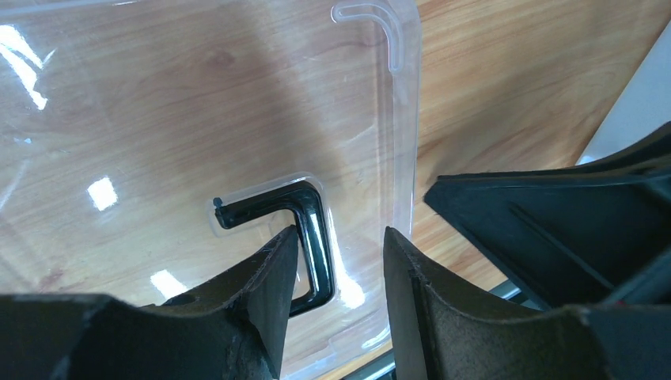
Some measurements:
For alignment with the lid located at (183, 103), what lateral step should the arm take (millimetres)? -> 54 mm to the left
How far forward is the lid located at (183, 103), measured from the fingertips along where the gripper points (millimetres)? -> 18 mm
